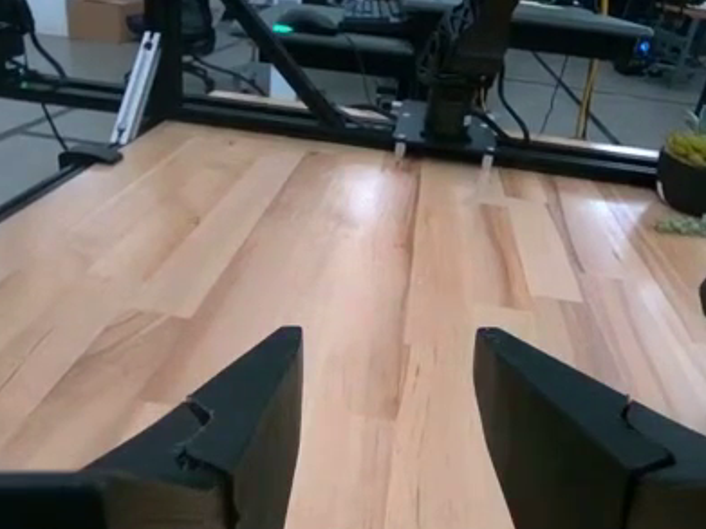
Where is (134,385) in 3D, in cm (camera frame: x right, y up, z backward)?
(-12.1, -6.7, -32.1)

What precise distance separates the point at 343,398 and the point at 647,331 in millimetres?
242

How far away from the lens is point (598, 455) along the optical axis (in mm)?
66

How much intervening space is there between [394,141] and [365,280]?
328 millimetres

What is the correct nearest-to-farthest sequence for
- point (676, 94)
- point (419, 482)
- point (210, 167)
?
point (419, 482)
point (210, 167)
point (676, 94)

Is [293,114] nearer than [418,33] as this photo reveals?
Yes

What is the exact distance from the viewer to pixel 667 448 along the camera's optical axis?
2.49 inches

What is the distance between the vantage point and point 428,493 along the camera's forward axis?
28.1 centimetres

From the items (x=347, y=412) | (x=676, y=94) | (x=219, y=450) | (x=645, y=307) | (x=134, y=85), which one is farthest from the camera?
(x=676, y=94)

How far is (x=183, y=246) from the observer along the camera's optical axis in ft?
1.527

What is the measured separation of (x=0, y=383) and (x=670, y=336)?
0.435 meters

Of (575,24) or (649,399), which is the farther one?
(575,24)

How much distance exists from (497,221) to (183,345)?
0.345m

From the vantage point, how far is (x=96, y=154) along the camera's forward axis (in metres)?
0.603

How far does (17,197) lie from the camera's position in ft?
1.643

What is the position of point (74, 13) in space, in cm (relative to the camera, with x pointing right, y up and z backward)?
(-218.4, 197.0, -447.0)

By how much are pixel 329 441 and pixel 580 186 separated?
20.70 inches

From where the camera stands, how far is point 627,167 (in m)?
0.727

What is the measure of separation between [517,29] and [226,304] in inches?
39.24

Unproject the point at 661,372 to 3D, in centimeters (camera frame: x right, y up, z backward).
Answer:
(20.3, -7.1, -38.7)

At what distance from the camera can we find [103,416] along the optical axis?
299 mm

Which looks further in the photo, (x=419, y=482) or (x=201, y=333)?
(x=201, y=333)

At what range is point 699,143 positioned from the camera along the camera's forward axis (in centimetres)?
63.3
